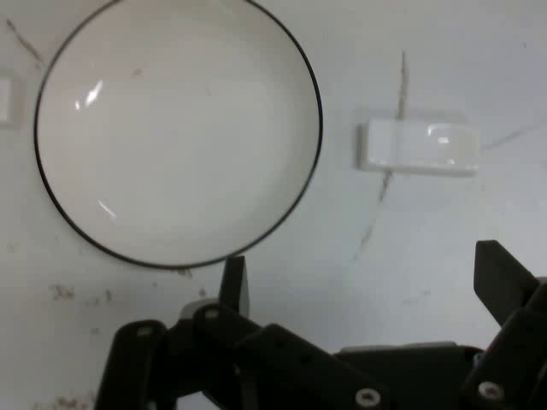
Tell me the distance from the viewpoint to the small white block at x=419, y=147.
0.37 m
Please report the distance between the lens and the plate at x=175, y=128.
0.38 m
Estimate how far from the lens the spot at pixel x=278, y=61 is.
0.38 m
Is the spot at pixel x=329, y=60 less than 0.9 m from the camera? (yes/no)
yes
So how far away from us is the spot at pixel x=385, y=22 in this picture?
0.40 m
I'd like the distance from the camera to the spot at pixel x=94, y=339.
0.37 m
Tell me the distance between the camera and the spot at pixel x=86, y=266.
0.38 m
